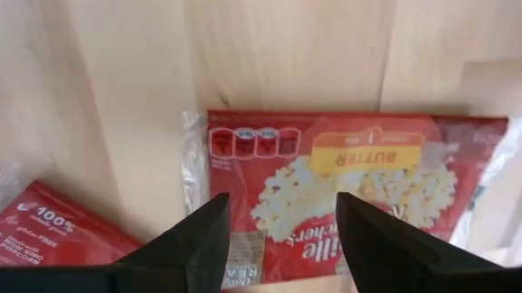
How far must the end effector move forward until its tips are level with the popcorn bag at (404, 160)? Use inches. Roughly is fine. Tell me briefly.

About 2 inches.

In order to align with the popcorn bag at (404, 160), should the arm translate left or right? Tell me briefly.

right

